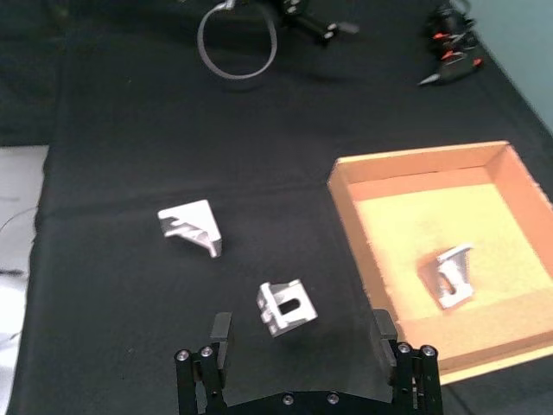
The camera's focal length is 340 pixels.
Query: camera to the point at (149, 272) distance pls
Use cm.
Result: 28.4 centimeters
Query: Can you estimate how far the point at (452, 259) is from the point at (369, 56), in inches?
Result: 12.0 inches
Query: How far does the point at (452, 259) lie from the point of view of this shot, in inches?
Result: 12.2 inches
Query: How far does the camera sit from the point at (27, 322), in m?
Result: 0.254 meters
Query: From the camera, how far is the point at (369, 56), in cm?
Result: 47.0 centimeters
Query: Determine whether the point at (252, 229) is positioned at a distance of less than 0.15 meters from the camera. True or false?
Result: false
